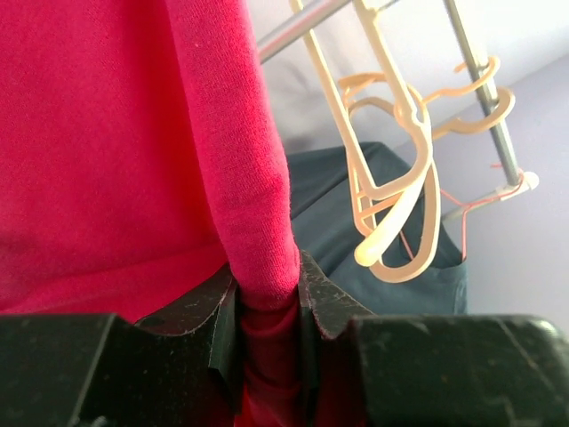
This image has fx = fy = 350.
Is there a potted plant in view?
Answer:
No, there isn't one.
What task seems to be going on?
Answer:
The gripper seems to be handling a garment at a clothes rack, perhaps hanging it up or taking it down.
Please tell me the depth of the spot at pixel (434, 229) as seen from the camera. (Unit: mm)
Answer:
387 mm
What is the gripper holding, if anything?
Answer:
It is pinching a piece of red fabric between its black fingers.
